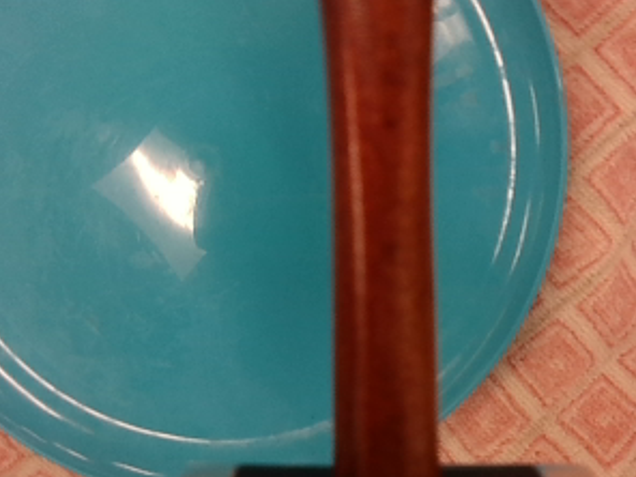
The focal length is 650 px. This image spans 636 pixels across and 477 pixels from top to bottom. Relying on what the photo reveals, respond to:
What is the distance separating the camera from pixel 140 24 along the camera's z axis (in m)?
0.167

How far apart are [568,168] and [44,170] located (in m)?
0.131

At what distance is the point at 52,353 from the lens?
174 mm

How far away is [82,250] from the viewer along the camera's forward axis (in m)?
0.173

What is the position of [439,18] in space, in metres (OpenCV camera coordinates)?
(0.029, -0.053, 0.160)

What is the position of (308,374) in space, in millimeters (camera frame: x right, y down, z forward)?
(-2, 35, 168)

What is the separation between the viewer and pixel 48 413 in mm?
175

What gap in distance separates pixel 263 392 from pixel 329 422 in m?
0.019

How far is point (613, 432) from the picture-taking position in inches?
6.46

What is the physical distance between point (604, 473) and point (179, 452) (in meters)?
0.108

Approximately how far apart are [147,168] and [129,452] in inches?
2.93

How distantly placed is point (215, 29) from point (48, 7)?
4.3cm

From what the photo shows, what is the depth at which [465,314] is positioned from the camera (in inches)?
6.38

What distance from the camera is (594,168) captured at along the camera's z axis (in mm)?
160

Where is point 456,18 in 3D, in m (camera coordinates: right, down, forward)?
(0.033, -0.053, 0.158)

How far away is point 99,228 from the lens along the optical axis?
0.172 meters

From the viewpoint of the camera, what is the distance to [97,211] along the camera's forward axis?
172mm

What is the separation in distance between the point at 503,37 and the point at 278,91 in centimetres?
5.5
